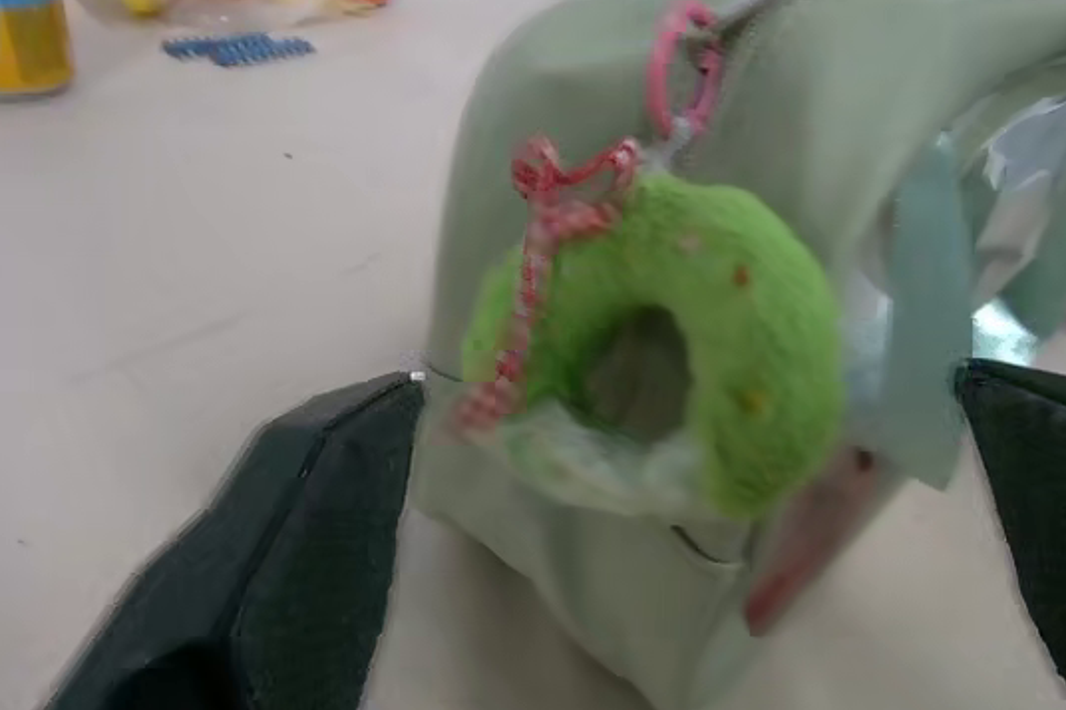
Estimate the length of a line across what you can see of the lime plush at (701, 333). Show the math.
Real size ≈ 4.6 cm
Endpoints: (557, 255), (840, 409)
Size in pixels = sqrt((840 - 557)^2 + (409 - 255)^2) = 322 px
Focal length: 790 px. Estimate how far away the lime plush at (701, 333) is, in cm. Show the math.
Depth = focal length * real size / size in pixels = 790 * 4.6 / 322 = 11.3 cm
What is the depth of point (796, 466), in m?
0.104
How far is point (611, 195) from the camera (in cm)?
11.1
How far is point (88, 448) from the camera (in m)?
0.220
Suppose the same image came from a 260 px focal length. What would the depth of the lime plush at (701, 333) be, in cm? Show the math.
Depth = focal length * real size / size in pixels = 260 * 4.6 / 322 = 3.7 cm
